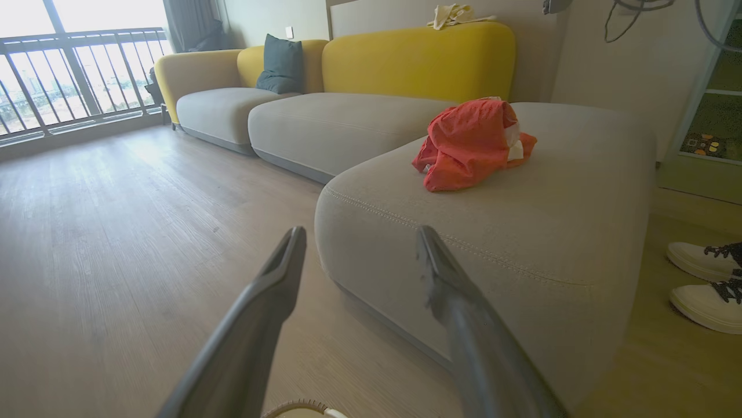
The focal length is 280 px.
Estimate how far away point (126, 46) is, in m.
2.629
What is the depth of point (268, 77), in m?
1.928
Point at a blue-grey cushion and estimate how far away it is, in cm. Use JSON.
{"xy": [282, 76], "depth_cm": 184.5}
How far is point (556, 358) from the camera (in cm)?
35.5
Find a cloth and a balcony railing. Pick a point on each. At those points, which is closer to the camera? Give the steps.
Cloth: pixel (477, 144), depth ≈ 49.7 cm
Balcony railing: pixel (73, 73), depth ≈ 242.5 cm
Depths: 49.7 < 242.5
Closer: cloth
